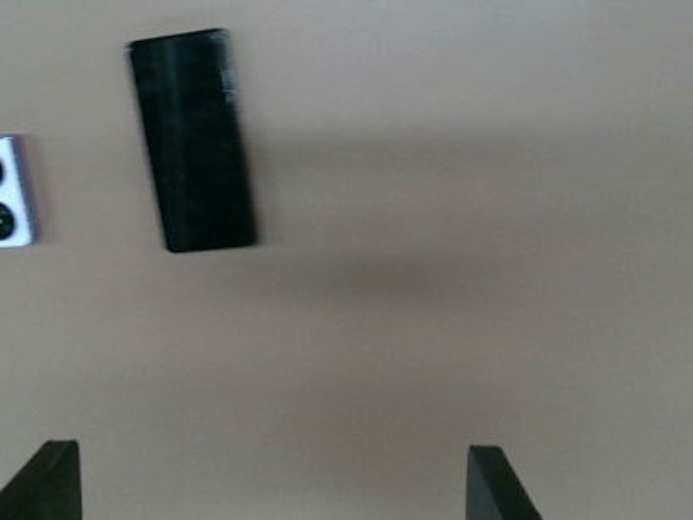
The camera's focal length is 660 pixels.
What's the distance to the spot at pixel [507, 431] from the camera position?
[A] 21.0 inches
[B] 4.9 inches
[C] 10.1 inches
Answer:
[A]
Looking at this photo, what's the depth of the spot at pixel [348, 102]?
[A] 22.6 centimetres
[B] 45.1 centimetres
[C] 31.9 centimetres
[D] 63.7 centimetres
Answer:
[B]
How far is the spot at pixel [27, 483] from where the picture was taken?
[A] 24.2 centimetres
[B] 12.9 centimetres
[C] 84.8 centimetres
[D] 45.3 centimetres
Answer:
[B]
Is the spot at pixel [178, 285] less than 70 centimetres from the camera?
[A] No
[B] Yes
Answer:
[B]
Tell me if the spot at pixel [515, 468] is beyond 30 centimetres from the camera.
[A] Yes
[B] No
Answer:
[A]
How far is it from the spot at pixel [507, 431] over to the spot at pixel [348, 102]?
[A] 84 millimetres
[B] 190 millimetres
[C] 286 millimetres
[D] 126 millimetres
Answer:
[C]
